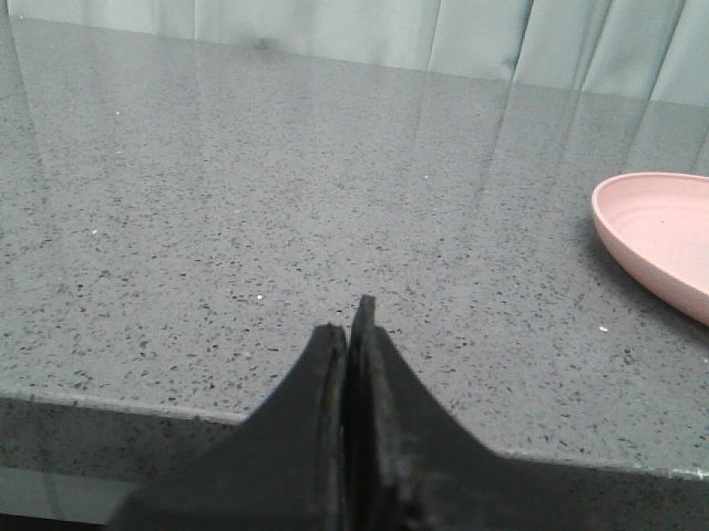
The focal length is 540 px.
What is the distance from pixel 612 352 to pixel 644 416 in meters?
0.037

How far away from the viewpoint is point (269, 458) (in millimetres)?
66

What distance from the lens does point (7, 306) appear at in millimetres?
221

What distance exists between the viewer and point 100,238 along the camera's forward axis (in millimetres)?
275

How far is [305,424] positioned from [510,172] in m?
0.383

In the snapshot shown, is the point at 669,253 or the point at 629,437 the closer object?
the point at 629,437

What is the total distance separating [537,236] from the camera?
0.332 m

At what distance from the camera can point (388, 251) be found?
29.5 cm

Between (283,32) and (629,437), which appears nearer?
(629,437)

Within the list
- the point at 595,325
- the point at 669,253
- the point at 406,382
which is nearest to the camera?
the point at 406,382

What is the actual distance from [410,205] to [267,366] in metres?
0.176

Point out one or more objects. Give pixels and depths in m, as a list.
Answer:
- pink plate (654, 238): 0.339 m
- grey speckled countertop (277, 220): 0.313 m

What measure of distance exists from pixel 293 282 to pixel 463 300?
0.082 metres

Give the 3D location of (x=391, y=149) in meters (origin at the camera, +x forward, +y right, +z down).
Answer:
(0.445, 0.030, -0.075)

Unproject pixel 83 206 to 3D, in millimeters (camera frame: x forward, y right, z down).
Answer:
(303, -150, -19)

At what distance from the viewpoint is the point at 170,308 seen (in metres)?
0.232

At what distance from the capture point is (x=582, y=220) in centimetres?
36.1

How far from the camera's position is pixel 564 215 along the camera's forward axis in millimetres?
365
